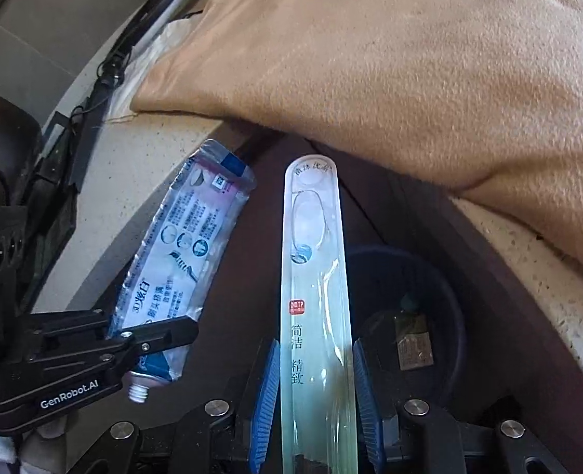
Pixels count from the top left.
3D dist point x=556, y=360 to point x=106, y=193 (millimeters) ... 366
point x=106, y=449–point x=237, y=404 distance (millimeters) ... 40
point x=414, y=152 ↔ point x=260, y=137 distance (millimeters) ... 165
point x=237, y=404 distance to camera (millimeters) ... 82
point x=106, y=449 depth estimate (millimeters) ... 57
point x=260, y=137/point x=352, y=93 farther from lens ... point x=260, y=137
